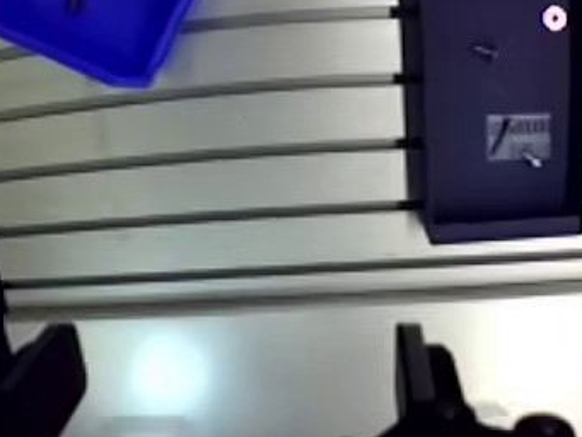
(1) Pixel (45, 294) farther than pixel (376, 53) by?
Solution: Approx. 0.087 m
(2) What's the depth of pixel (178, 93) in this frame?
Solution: Approx. 0.490 m
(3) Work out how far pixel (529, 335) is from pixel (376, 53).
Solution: Approx. 0.272 m
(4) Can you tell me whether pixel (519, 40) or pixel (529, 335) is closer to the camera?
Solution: Pixel (519, 40)
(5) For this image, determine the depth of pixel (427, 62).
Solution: Approx. 0.438 m
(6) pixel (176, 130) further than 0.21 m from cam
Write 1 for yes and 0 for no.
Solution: 1
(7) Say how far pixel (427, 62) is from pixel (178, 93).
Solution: Approx. 0.187 m
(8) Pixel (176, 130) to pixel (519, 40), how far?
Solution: Approx. 0.266 m
